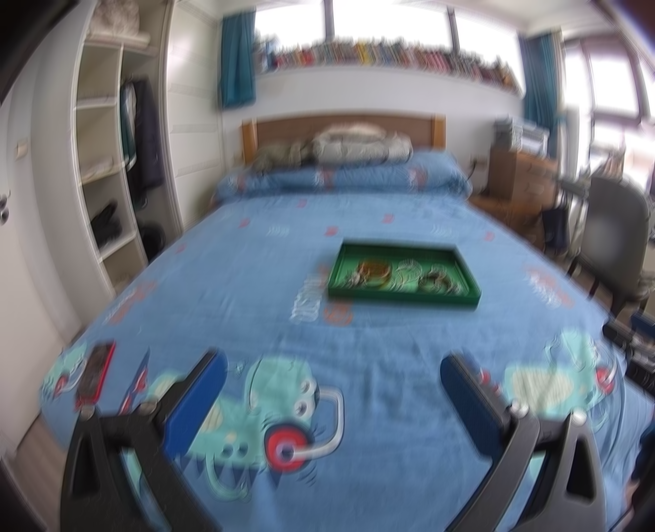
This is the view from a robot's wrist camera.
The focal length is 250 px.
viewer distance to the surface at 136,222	1.145 meters
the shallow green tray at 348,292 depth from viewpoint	0.469 meters
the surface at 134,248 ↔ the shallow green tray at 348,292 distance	1.279 meters
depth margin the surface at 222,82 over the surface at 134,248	0.343 meters
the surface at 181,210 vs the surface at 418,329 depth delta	0.950 meters
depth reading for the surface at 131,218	0.984 meters
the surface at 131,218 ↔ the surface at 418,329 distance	1.393 meters
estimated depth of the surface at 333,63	1.390 meters
